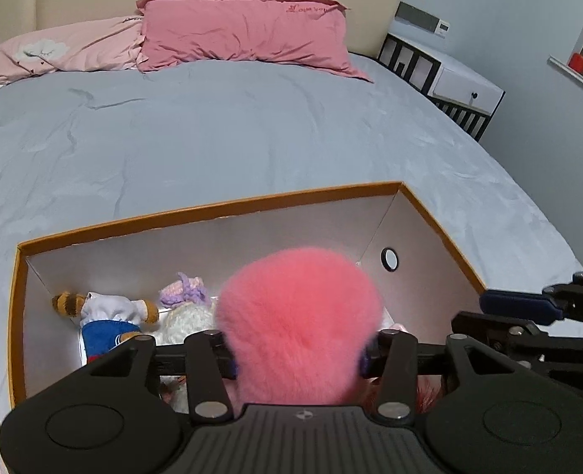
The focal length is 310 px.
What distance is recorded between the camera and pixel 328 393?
0.096m

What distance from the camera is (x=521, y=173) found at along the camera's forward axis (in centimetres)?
117.6

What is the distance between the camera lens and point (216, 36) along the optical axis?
73.9 cm

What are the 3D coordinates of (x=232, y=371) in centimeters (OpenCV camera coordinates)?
(-2.1, 4.6, 9.9)

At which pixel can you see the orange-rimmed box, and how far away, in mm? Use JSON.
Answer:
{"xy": [202, 213], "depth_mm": 194}

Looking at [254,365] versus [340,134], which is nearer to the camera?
[254,365]

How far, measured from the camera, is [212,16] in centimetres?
75.0

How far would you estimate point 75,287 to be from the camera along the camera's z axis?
189 millimetres

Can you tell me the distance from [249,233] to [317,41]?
2.852 ft

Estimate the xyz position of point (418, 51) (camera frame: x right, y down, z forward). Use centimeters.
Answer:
(49.9, -74.9, 101.4)

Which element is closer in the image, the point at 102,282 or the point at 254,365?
the point at 254,365

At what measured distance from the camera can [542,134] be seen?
1.039 metres

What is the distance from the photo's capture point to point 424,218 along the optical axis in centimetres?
23.6

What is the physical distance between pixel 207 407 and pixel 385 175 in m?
0.483

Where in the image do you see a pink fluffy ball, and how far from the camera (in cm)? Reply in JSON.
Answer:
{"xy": [302, 325], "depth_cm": 10.7}

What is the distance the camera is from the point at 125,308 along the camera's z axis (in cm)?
19.7

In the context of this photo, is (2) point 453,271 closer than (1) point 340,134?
Yes

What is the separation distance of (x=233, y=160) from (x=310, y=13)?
80.1 cm

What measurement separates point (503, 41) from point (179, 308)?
5.951ft
